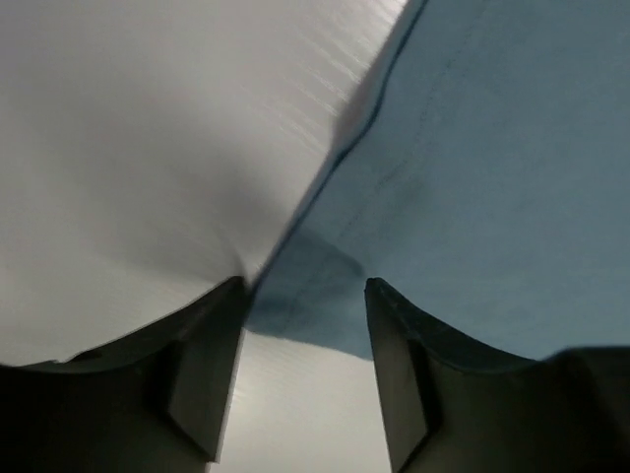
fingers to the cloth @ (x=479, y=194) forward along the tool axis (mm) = 24
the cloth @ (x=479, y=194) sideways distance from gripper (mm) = right 67
